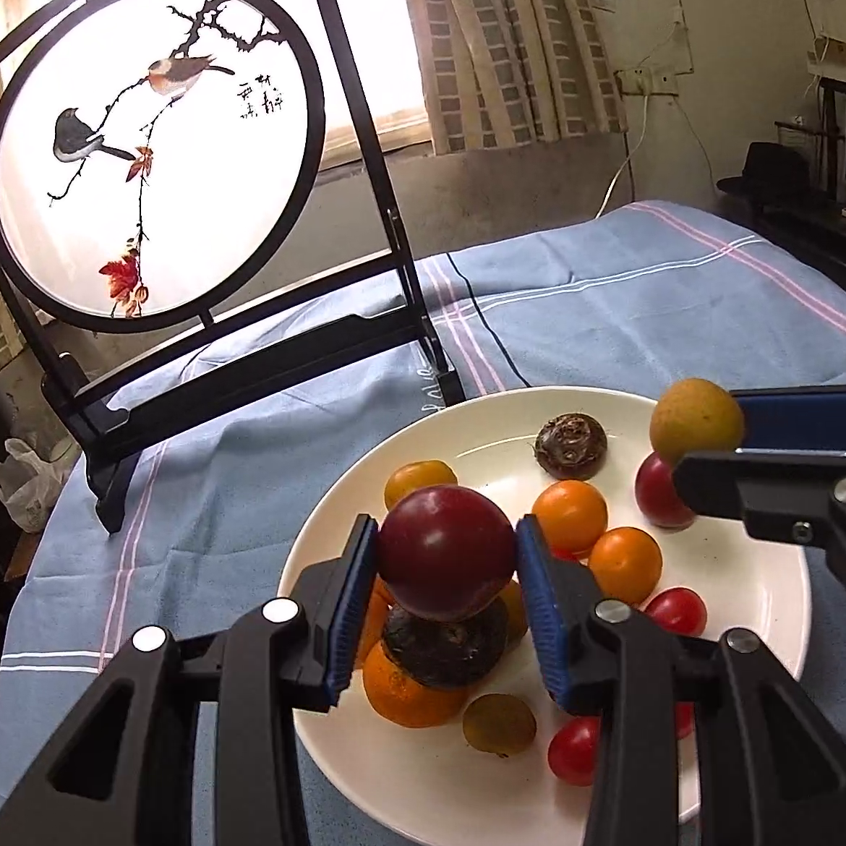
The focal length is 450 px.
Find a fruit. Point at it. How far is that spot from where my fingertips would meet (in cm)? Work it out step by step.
Where the fingertips would meet: pixel (444, 533), depth: about 13.1 cm
Fruit: pixel (445, 541), depth: about 10.3 cm
Ahead = object depth - fingertip depth = 10.3 - 13.1 = -2.8 cm
Right of the fingertips: about 0.0 cm
Down from the fingertips: about -0.6 cm
Distance = sqrt(ahead^2 + right^2 + down^2) = sqrt((-2.8)^2 + 0.0^2 + (-0.6)^2) = 2.9 cm
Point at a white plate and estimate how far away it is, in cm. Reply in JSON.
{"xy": [457, 798], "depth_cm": 13.0}
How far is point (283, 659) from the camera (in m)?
0.067
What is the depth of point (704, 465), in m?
0.091
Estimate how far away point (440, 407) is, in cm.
35.0
